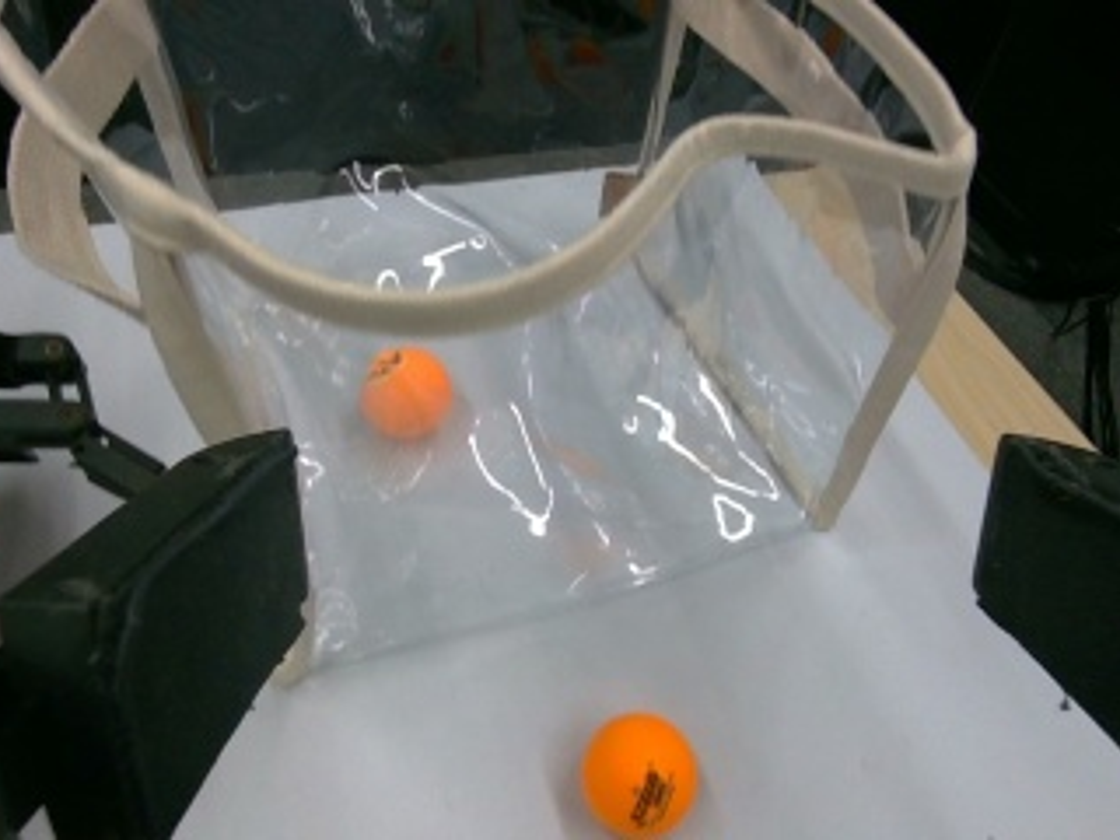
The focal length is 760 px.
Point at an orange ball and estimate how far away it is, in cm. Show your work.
Position in the image: (642, 778)
Opposite edges: (582, 777), (698, 777)
Span in pixels = 698 - 582 = 116 px
Real span ≈ 3.9 cm
Depth = focal length * real span / span in pixels = 760 * 3.9 / 116 = 25.6 cm
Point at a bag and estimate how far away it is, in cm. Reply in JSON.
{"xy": [666, 274], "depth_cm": 44.2}
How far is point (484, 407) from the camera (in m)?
0.372
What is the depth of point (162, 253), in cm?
13.3
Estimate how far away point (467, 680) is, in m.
0.294
